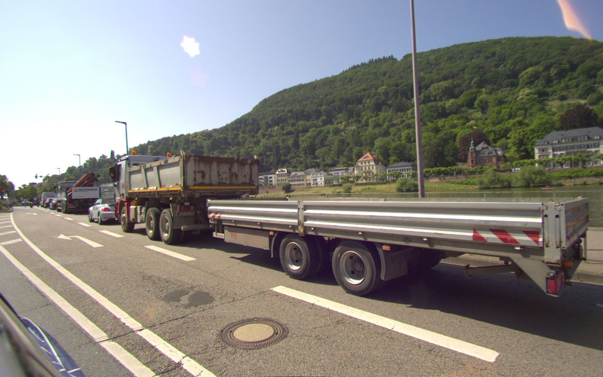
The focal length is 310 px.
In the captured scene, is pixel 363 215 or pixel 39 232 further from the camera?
pixel 39 232

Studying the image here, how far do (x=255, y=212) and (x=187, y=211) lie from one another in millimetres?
3884

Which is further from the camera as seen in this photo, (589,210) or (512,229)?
(589,210)

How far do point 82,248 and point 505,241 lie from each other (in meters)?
10.6

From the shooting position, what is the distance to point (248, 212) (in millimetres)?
6236

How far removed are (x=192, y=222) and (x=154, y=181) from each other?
2.04 metres

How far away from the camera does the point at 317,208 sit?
27.3 ft

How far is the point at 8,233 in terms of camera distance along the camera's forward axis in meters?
14.1

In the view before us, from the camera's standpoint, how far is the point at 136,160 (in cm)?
1289

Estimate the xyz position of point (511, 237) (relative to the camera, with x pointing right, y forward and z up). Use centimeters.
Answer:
(213, 311, -48)

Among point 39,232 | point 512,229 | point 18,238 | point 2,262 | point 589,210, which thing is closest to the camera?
point 512,229

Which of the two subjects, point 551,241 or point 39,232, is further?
point 39,232

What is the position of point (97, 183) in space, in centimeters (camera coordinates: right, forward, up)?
(-1751, 2747, 29)

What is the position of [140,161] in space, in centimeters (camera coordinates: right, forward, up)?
(-649, 1299, 107)

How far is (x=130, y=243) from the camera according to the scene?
10.4m

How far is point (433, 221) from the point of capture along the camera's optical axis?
3581mm

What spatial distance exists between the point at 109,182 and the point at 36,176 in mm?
61445

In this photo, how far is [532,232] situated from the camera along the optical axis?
2.95m

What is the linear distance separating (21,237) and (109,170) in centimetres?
399

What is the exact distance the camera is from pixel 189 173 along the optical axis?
27.8 ft

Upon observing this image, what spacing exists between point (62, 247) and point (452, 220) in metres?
10.9

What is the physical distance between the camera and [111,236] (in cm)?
1228

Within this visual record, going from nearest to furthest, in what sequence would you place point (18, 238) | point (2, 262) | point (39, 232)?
1. point (2, 262)
2. point (18, 238)
3. point (39, 232)
